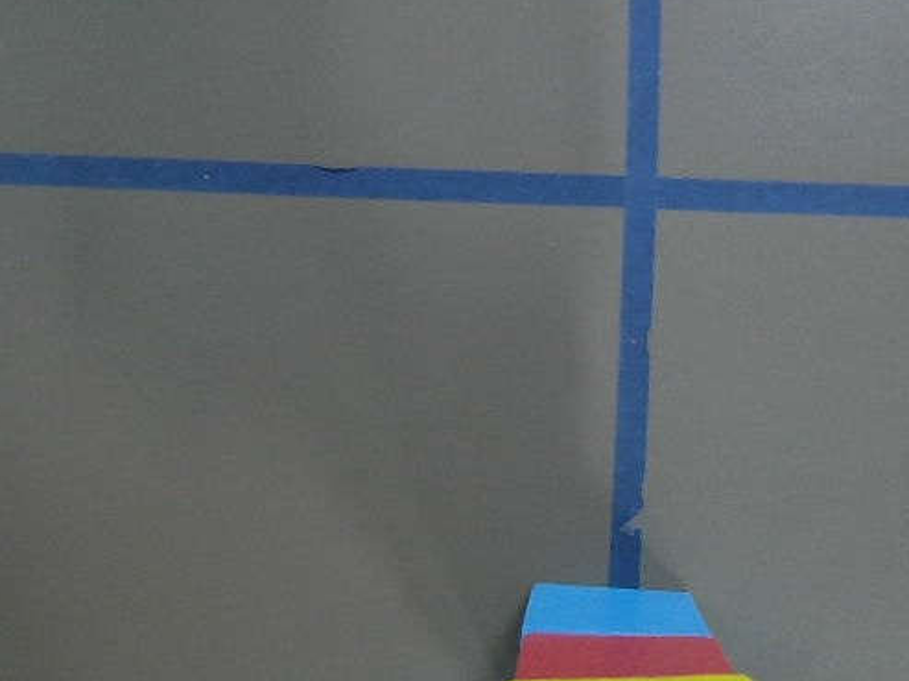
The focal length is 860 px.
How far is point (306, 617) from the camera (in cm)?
27.0
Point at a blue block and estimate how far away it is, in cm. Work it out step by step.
Pixel: (585, 609)
Edges: (526, 609), (697, 609)
Span in the image = 697 - 526 = 171 px
Actual span: about 4.8 cm
Depth = focal length * actual span / span in the image = 860 * 4.8 / 171 = 24.1 cm
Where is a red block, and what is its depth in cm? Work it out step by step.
Pixel: (552, 656)
Edges: (520, 656), (723, 656)
Span in the image = 723 - 520 = 203 px
Actual span: about 4.7 cm
Depth = focal length * actual span / span in the image = 860 * 4.7 / 203 = 19.9 cm
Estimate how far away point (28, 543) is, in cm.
27.0
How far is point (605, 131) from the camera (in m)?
0.267
